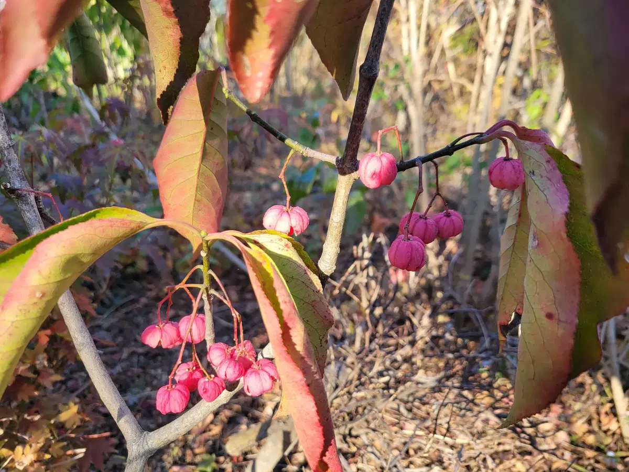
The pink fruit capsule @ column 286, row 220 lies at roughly 16.9 centimeters from the camera.
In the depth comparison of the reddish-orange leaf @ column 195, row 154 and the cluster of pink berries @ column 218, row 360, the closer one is the reddish-orange leaf.
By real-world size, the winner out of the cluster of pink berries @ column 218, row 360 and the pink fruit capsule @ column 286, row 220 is the cluster of pink berries.
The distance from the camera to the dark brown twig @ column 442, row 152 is 13.9 centimeters.
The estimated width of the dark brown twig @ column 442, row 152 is 0.2 centimeters.
